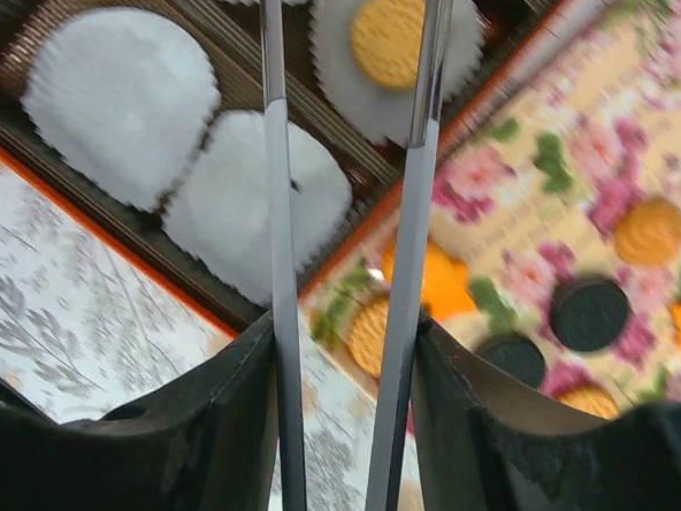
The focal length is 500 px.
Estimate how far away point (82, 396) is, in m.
0.299
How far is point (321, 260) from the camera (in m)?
0.247
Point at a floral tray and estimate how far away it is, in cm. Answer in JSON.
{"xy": [674, 111], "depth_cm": 27.8}
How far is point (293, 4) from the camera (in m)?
0.249
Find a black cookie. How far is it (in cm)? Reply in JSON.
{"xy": [589, 312], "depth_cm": 28.6}
